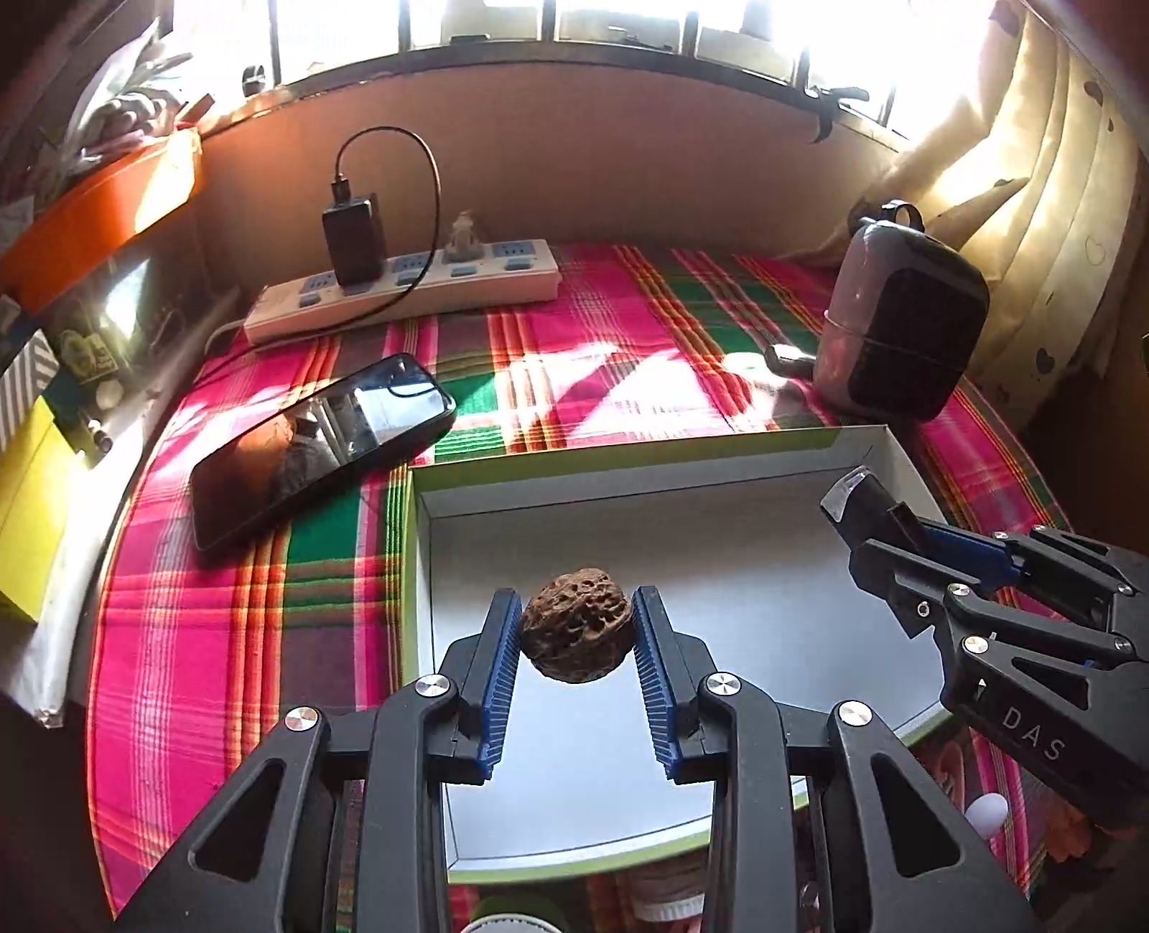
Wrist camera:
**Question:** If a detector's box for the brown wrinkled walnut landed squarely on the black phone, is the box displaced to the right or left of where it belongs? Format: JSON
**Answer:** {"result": "left"}

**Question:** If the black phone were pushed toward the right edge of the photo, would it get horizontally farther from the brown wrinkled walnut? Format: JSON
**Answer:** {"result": "no"}

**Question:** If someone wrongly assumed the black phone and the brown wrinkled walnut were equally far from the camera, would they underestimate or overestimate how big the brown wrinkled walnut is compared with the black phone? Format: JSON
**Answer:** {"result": "overestimate"}

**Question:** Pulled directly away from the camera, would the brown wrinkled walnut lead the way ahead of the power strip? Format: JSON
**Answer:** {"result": "no"}

